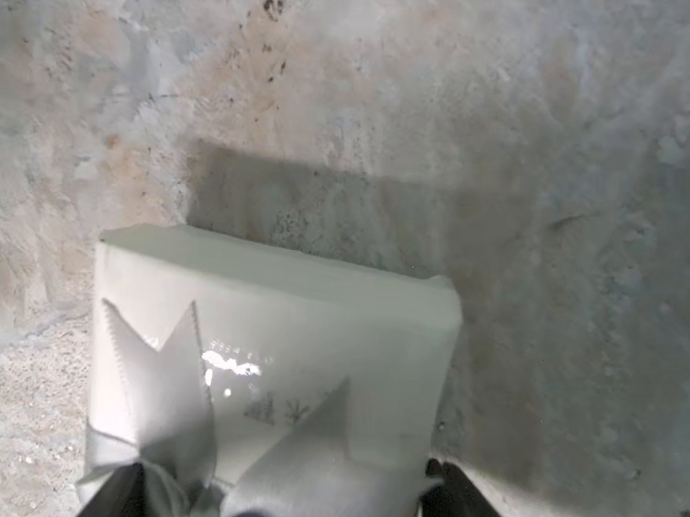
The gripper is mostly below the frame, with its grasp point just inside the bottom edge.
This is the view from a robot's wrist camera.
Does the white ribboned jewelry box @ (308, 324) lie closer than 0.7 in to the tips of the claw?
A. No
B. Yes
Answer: A
